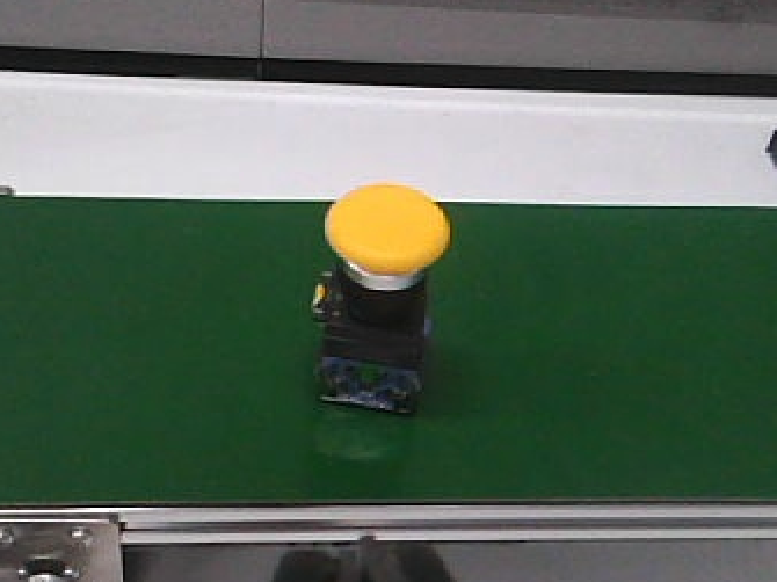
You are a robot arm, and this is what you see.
How much jaw opening does the yellow button at column 388, row 228 require? Use a full sentence.
Answer: From the image, the width of the yellow button at column 388, row 228 is estimated at 3.7cm.
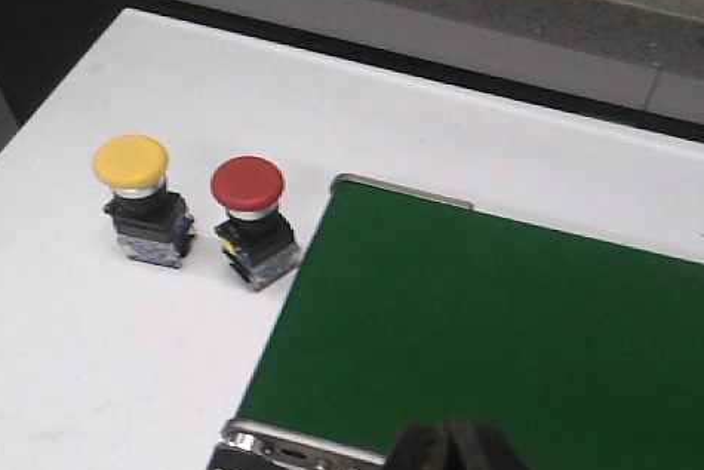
How much jaw opening does the red-capped button at column 246, row 181 require? Use a full sentence.
Answer: From the image, the width of the red-capped button at column 246, row 181 is estimated at 3.7cm.
